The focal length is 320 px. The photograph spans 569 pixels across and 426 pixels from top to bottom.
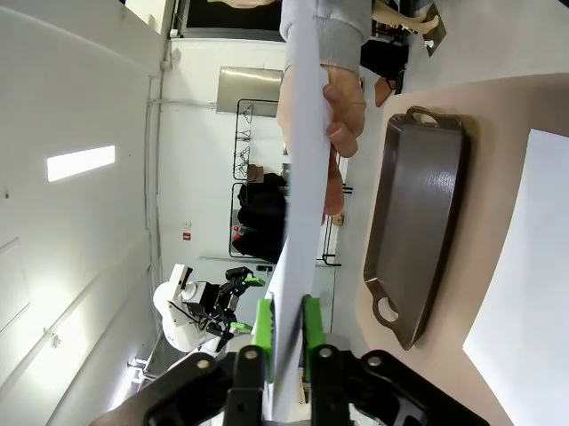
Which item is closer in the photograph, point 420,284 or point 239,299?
point 420,284

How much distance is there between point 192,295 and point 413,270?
43.4 cm

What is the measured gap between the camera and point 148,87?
3543 mm

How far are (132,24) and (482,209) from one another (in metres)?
3.712

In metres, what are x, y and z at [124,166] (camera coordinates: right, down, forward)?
(-1.813, -0.632, 3.246)

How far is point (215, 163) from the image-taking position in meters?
4.146

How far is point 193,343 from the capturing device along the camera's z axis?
71.2cm

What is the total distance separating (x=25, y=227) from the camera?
5.406ft

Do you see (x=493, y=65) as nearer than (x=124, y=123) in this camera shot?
Yes

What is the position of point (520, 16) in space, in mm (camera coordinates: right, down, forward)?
(1125, -995, 996)

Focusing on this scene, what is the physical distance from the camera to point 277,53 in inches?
147.31

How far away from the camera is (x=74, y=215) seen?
2.309 m

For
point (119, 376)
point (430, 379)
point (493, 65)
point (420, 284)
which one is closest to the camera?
point (430, 379)

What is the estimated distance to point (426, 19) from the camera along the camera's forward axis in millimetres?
1902

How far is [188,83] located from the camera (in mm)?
3818

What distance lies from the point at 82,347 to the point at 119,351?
3.031ft

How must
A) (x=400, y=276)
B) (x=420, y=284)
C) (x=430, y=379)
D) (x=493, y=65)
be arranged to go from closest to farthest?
(x=430, y=379), (x=420, y=284), (x=400, y=276), (x=493, y=65)

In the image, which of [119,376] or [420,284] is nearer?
[420,284]

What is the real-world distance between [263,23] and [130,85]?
76.87 inches

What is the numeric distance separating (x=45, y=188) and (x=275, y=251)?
3.035 meters

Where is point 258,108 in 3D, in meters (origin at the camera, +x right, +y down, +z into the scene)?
(-0.367, -1.469, 3.945)

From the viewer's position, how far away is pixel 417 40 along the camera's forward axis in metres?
2.155

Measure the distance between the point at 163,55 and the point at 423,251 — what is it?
4.357 meters
